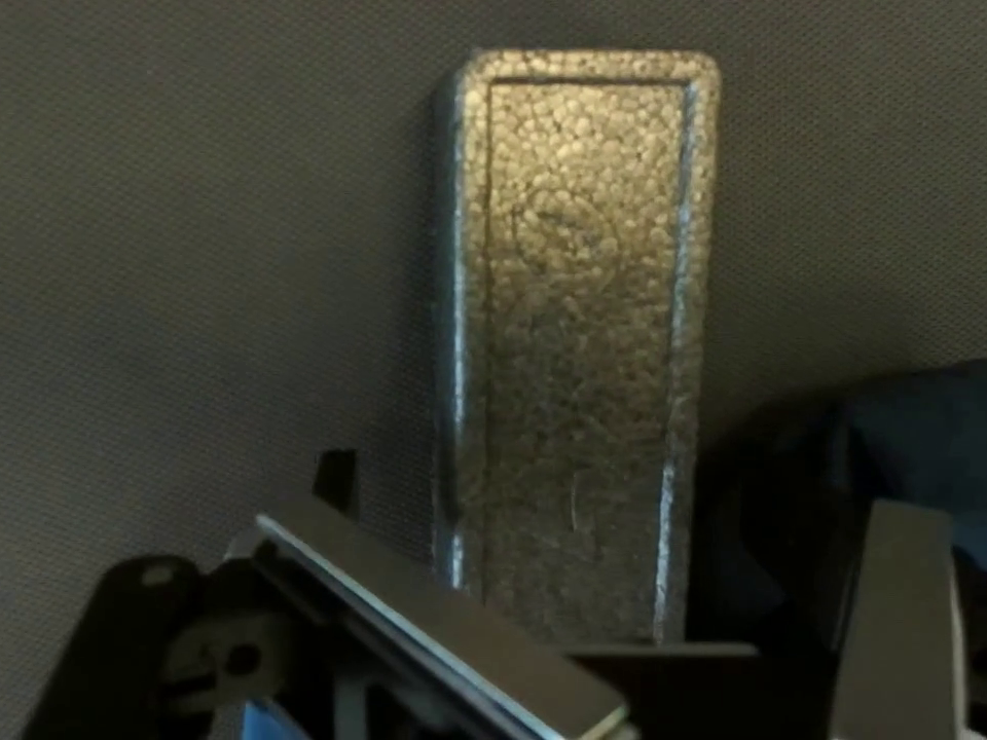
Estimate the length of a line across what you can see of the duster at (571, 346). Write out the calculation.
True size ≈ 4.9 cm
Opposite edges: (439, 341), (702, 351)
Size in the image = √((702 - 439)² + (351 - 341)²) = 263 px
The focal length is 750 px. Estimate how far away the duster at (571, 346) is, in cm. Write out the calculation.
Depth = focal length · true size / size in the image = 750 · 4.9 / 263 = 14.0 cm
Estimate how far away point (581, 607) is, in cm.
15.2
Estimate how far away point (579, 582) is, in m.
0.151
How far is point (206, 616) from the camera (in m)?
0.104
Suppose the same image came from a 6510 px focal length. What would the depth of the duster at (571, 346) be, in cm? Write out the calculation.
Depth = focal length · true size / size in the image = 6510 · 4.9 / 263 = 121.3 cm
